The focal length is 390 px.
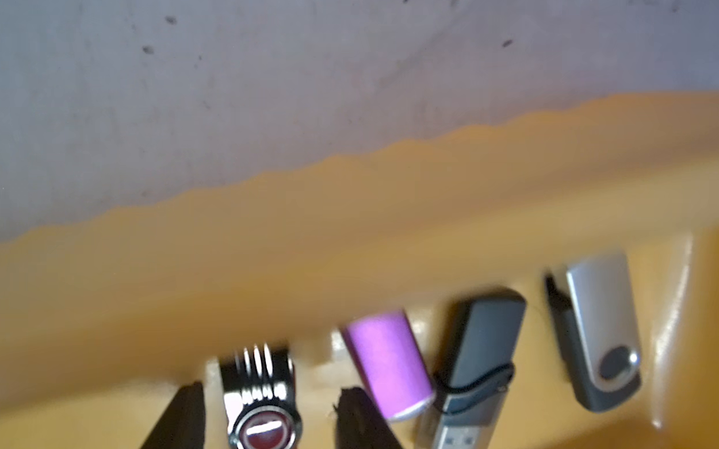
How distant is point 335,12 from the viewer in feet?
0.266

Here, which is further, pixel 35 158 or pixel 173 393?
pixel 173 393

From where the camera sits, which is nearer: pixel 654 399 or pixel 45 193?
pixel 45 193

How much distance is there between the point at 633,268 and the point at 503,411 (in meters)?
0.055

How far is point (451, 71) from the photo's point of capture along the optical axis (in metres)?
0.095

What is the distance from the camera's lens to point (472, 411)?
118 millimetres

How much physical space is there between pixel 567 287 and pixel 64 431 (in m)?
0.134

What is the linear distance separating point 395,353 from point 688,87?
10.0cm

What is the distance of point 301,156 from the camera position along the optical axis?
0.089 meters

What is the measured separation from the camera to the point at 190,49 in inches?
2.89

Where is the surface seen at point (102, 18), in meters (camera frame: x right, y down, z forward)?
(-0.051, -0.038, 0.066)

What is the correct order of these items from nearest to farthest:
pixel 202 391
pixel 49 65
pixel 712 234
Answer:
pixel 49 65 → pixel 202 391 → pixel 712 234

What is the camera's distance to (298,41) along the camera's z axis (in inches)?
3.17

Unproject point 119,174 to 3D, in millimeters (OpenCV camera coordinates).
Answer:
(-53, -10, 76)

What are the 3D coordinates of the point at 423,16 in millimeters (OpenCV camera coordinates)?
(14, -44, 88)

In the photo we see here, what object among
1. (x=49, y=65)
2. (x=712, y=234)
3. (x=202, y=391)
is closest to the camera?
(x=49, y=65)

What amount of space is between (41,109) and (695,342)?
195 mm

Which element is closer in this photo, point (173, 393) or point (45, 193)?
point (45, 193)

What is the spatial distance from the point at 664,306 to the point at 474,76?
94 mm

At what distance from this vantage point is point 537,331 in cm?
12.9

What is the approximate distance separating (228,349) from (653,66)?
125 mm

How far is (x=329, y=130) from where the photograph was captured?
0.293ft

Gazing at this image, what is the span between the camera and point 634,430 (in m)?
0.158
